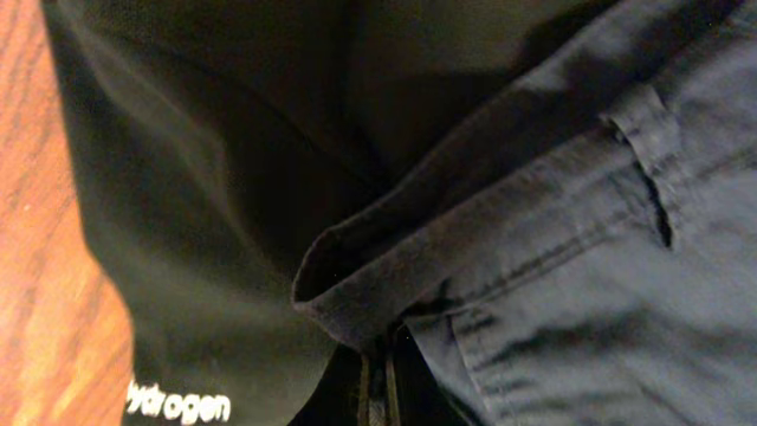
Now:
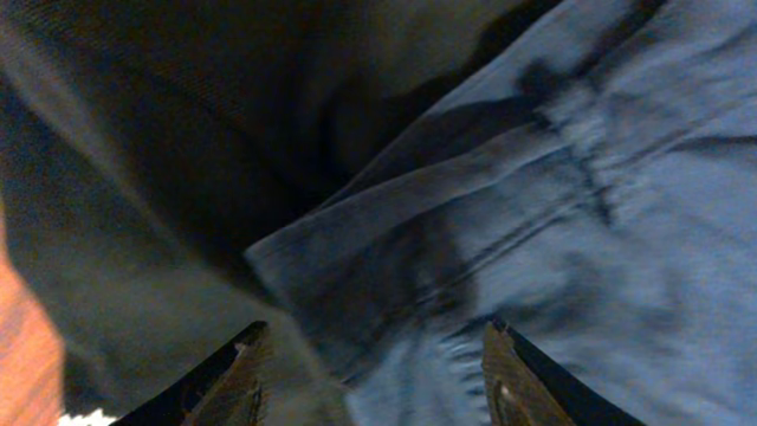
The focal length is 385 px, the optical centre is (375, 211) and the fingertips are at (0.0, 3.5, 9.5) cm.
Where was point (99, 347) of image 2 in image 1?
[160, 326]
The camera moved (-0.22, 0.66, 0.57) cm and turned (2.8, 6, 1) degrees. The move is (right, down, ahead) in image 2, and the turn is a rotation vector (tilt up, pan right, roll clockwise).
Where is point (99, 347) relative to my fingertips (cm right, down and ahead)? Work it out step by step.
Match in image 1: (160, 326)
Lens distortion: small
With the camera's turn undone = (160, 326) rotated by (-2.8, -6, -1) degrees = (102, 360)
Shift in y = 360 − 347 = 13 px
Pixels from centre = 360 − 211 = 149 px
Depth = (focal length × move down − pixels from centre × move ahead) / shift = (385 × 0.66 − 149 × 0.57) / 13 = (254.1 − 84.93) / 13 = 169.17 / 13 = 13.0 cm
Right of the camera = (x − centre x) × depth / focal length = (99 − 375) × 13.0 / 385 = -9.3 cm
Down from the camera = (y − centre y) × depth / focal length = (347 − 211) × 13.0 / 385 = 4.6 cm
From the fingertips = (right, down, depth) − fingertips = (-9.3, 4.6, 13.0) − (0.0, 3.5, 9.5) = (-9.3, 1.1, 3.5) cm
Would closing now pinch that exact spot? no
